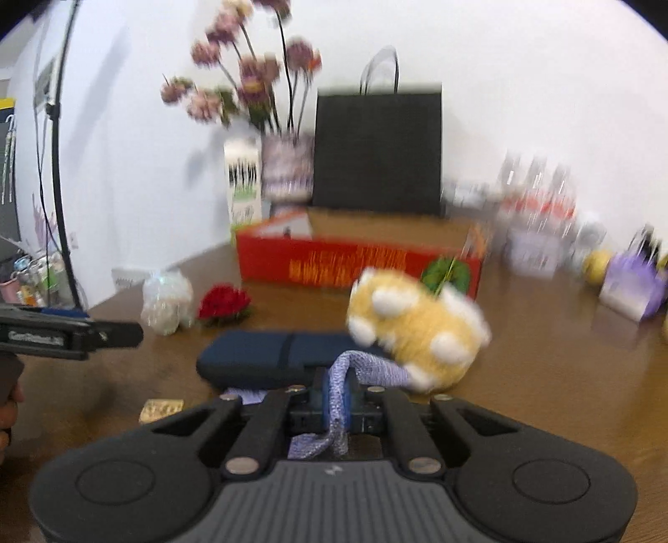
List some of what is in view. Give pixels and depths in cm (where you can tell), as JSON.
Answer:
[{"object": "navy case", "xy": [267, 355], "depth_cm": 21.0}, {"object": "yellow plush toy", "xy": [413, 321], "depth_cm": 20.3}, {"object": "purple cloth", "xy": [368, 368]}, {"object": "small gold block", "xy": [160, 409]}]

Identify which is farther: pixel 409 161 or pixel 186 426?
pixel 409 161

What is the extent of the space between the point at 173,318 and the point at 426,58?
702 millimetres

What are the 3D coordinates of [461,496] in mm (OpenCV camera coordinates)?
(23, 35, 44)

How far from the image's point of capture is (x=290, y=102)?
0.515 meters

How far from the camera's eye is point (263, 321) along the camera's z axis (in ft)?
1.080

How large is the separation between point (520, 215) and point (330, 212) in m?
0.399

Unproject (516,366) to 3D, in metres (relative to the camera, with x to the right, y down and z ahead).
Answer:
(0.167, 0.060, 0.246)

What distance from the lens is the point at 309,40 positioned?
55.9cm

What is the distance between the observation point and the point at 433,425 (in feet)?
0.267

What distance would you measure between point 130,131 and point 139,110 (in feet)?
0.288

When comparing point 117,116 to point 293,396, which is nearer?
point 293,396

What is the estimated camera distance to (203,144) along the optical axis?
75.3 cm

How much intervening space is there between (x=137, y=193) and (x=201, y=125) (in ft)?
1.237

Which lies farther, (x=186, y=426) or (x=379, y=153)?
(x=379, y=153)

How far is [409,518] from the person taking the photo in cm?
4.1

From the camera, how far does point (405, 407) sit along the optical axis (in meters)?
0.084

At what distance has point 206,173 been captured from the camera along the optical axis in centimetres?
78.6
